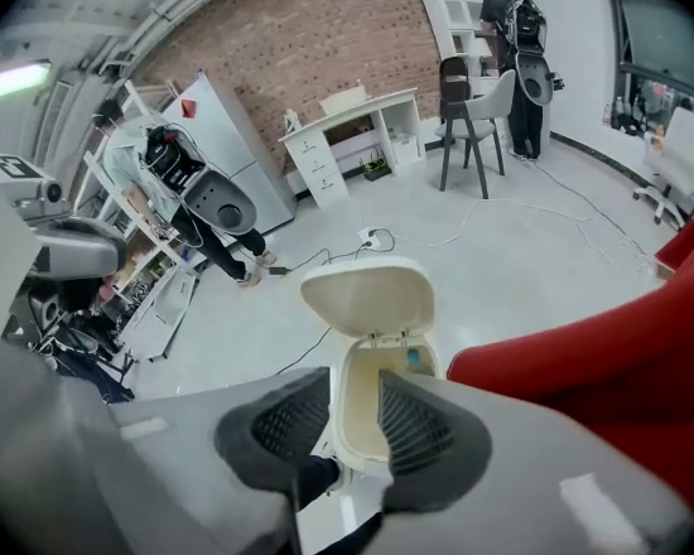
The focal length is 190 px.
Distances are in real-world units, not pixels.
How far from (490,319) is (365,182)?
67.76 inches

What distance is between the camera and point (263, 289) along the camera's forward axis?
1.351 metres

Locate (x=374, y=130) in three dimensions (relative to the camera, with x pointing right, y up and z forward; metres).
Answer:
(0.277, 1.542, 1.690)

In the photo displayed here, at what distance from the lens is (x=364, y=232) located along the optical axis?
4.168 feet

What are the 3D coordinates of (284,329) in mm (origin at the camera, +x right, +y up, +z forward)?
(-358, -300, 1041)

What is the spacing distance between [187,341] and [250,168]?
63.32 inches

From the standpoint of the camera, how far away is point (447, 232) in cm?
102.4

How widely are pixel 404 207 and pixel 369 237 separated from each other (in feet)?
1.343

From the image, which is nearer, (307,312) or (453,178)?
(307,312)

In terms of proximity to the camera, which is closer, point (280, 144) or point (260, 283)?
point (260, 283)

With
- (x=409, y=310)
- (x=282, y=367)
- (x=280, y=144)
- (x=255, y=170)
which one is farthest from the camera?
(x=280, y=144)

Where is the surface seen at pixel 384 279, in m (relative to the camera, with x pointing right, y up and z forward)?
(0.043, -0.002, 0.217)

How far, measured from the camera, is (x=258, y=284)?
1.422 meters

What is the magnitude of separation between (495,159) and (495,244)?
122.7 centimetres

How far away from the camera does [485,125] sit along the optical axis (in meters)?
0.847

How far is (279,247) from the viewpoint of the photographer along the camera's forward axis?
64.68 inches

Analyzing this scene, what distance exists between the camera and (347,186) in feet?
6.441

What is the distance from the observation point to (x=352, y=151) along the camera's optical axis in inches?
72.64

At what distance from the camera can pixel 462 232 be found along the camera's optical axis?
979 millimetres

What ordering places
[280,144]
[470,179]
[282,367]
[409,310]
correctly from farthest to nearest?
[280,144]
[470,179]
[282,367]
[409,310]

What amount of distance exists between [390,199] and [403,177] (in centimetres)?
41.7

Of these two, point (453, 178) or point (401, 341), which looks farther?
point (453, 178)

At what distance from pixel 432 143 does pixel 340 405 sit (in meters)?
2.607
